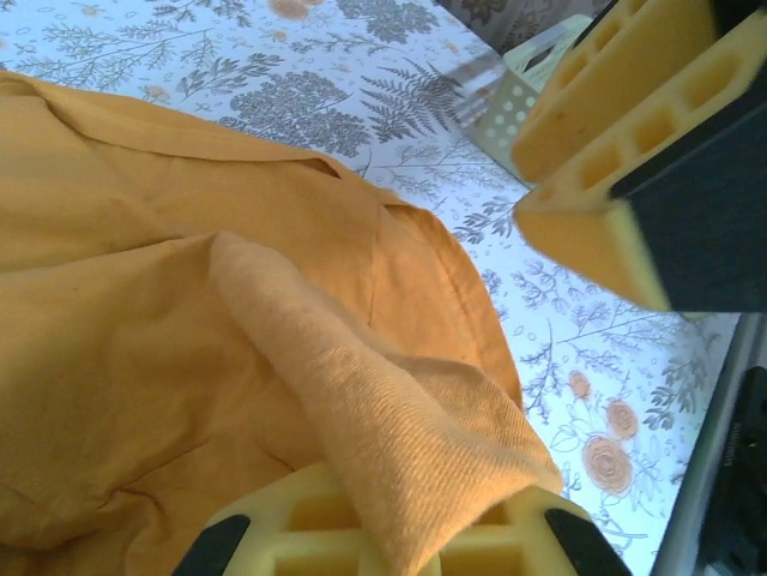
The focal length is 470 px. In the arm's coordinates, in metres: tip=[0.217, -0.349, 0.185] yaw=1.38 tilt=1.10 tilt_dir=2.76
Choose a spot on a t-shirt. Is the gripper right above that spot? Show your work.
T-shirt: at (144, 300)
Spot straight below the gripper: (276, 551)
Gap right in the image ≈ -0.083 m
Gap up in the image ≈ 0.101 m
Image right, in the arm's axes = (cos(yaw), sin(yaw)) = (cos(1.38), sin(1.38)) = (0.190, 0.982)
Image up, in the arm's axes = (-sin(yaw), cos(yaw)) = (-0.982, 0.190)
Move = gap right × image right + gap up × image up = -0.083 × (0.190, 0.982) + 0.101 × (-0.982, 0.190) = (-0.115, -0.062) m
Target = tip + move = (0.217, -0.349) + (-0.115, -0.062) = (0.102, -0.411) m
Distance to move = √((-0.115)² + (-0.062)²) = 0.131 m
Lined up (within 0.02 m)? 0.131 ≥ 0.02, so no
